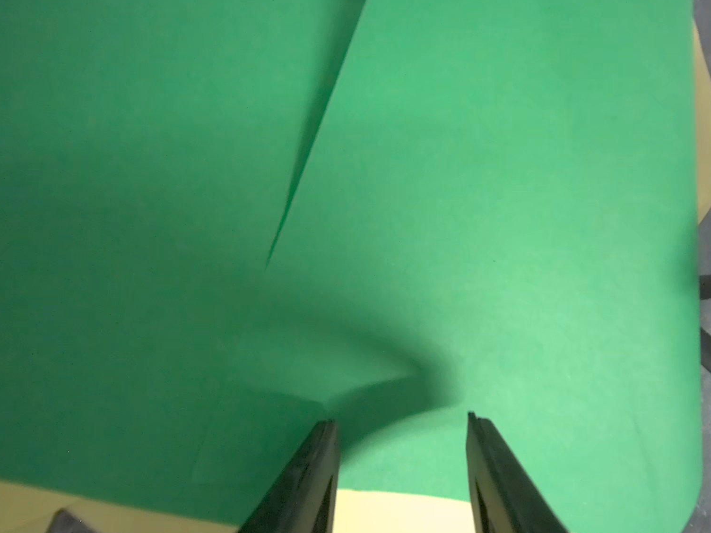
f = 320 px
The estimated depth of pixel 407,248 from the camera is 10 cm.
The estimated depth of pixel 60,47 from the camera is 8 cm.
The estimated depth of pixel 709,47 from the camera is 16 cm.
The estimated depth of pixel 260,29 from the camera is 9 cm.
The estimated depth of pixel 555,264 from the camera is 10 cm.
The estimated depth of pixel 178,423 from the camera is 9 cm.
